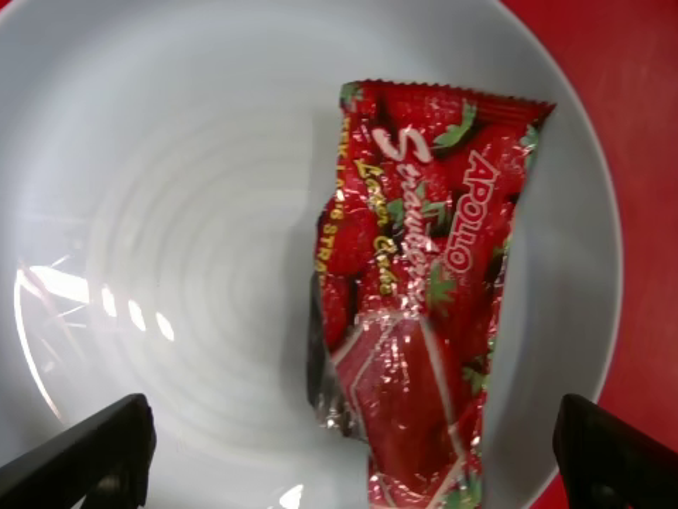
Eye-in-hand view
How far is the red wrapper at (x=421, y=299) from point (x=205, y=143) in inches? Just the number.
2.9
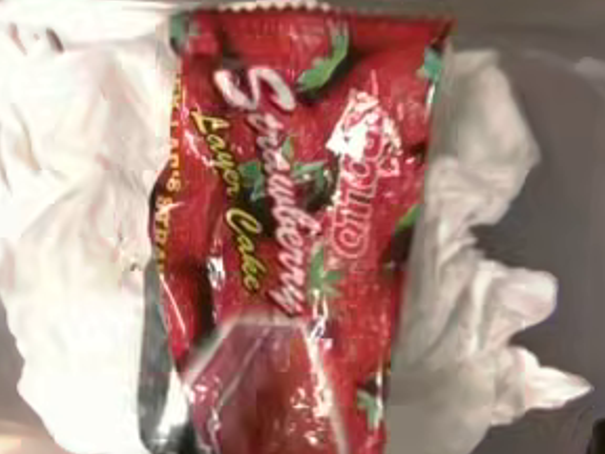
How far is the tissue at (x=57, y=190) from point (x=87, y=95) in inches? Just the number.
1.0
